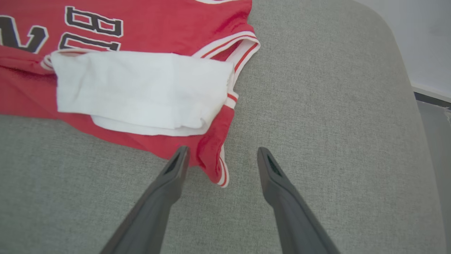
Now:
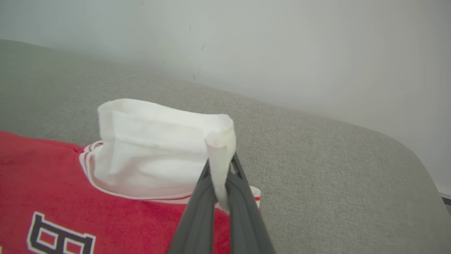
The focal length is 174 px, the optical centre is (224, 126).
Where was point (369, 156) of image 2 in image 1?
[340, 9]
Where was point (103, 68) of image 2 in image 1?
out of view
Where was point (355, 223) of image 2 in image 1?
[323, 47]
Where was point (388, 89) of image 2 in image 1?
out of view
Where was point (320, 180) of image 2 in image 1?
[295, 19]
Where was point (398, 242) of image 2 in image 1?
[358, 62]
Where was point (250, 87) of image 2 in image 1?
out of view
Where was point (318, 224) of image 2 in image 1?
[292, 45]
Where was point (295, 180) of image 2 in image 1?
[272, 17]
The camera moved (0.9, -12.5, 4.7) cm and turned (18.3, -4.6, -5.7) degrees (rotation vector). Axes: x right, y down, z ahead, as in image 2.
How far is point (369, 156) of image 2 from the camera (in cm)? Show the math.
In image 1: (340, 9)
Lens distortion: too large to triangulate
Depth by eye ≈ 26.0 cm
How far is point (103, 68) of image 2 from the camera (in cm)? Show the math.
In image 1: out of view, so can't triangulate
Depth by eye ≈ 32.2 cm
